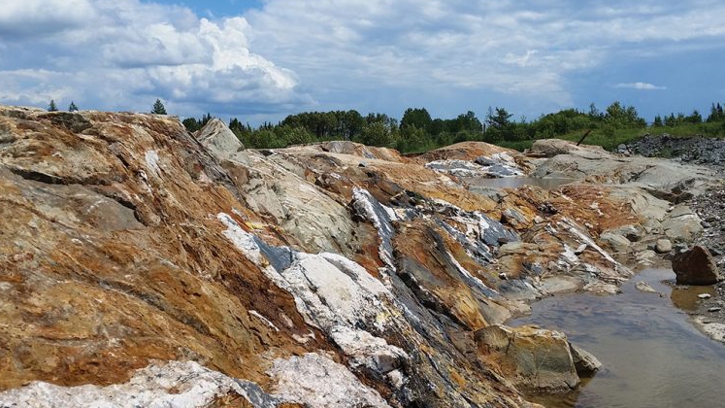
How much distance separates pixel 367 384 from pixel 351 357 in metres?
0.45

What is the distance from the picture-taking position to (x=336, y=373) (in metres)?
7.79

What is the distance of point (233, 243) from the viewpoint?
9.74 meters

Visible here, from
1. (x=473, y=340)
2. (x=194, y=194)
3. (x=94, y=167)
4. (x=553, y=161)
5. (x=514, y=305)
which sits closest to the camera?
(x=94, y=167)

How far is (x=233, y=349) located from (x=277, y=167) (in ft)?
36.2

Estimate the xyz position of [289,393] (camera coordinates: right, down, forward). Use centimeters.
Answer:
(-86, 224, 694)

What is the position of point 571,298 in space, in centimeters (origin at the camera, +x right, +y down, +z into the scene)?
(665, 301, 1866)

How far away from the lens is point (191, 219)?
9809mm

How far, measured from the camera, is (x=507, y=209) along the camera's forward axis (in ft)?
89.8

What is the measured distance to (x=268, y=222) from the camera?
12.4 m

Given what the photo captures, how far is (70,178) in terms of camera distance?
8519 mm

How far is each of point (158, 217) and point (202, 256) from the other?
96 cm

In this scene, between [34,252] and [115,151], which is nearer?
[34,252]

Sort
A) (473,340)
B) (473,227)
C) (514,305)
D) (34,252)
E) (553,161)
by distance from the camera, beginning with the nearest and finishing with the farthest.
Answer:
(34,252)
(473,340)
(514,305)
(473,227)
(553,161)

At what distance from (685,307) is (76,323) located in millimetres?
17272

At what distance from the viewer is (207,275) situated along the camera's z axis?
852 cm

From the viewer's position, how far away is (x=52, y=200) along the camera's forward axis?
7.82 m

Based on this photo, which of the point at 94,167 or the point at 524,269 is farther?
the point at 524,269

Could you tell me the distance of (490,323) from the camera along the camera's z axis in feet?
51.2

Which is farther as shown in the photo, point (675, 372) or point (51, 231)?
point (675, 372)

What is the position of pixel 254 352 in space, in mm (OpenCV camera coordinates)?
(-1382, 1898, 7541)

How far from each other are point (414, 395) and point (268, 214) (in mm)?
6645

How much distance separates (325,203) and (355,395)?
888cm
